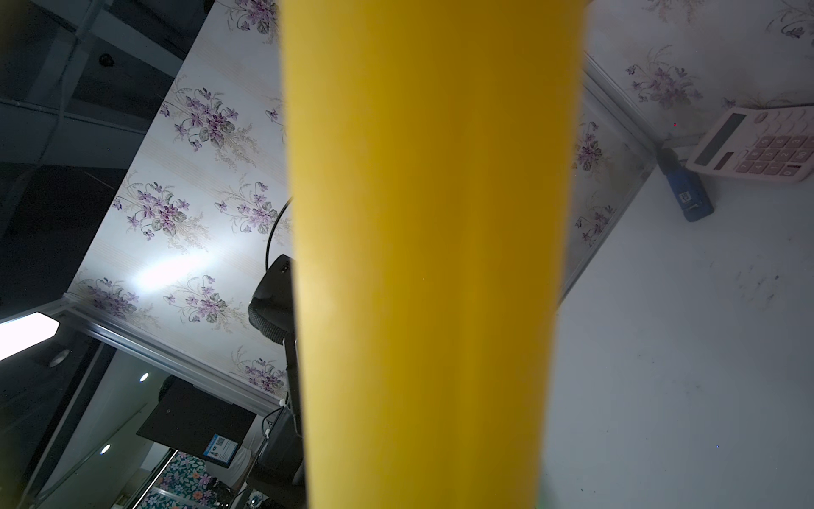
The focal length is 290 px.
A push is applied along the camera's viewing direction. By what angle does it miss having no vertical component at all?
approx. 12 degrees
